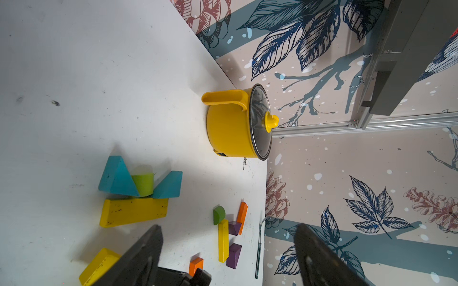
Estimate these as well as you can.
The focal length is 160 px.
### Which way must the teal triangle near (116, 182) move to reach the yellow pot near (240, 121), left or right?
Right

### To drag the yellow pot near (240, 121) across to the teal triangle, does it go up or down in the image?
Down

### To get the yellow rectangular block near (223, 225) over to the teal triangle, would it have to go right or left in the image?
Left

